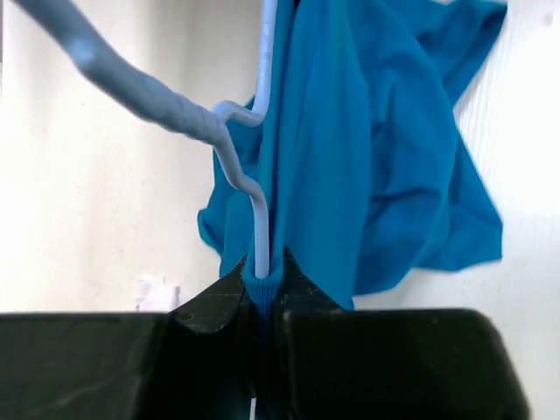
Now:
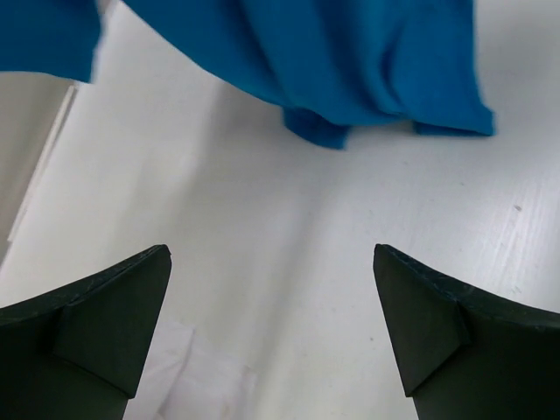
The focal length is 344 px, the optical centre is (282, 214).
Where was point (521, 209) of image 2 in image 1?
[558, 19]
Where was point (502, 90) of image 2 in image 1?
out of view
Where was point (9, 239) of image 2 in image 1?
out of view
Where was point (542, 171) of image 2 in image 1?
out of view
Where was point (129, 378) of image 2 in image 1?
on the gripper
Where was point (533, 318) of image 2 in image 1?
on the gripper
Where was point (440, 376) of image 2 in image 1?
on the gripper
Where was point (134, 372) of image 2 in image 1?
on the gripper
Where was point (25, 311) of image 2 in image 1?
on the gripper
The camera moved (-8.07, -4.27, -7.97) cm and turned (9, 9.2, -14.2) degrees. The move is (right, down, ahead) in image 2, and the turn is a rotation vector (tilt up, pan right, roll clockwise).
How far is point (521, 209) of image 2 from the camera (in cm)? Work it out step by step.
Match in image 1: (558, 19)
Lens distortion: small
With the camera's turn undone = (558, 19) rotated by (-9, -9.2, 14.2) degrees = (492, 155)
Shift in y = 155 - 209 = -54 px
Pixels from centre = 155 - 214 = -59 px
Depth = (focal length × move down - pixels from centre × move ahead) / shift = (344 × (-4.27) - (-59) × (-7.97)) / (-54) = (-1468.88 - 470.23) / (-54) = -1939.11 / (-54) = 35.9 cm
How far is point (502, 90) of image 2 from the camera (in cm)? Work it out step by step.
Match in image 1: out of view, so can't triangulate
Estimated depth ≈ 38.2 cm
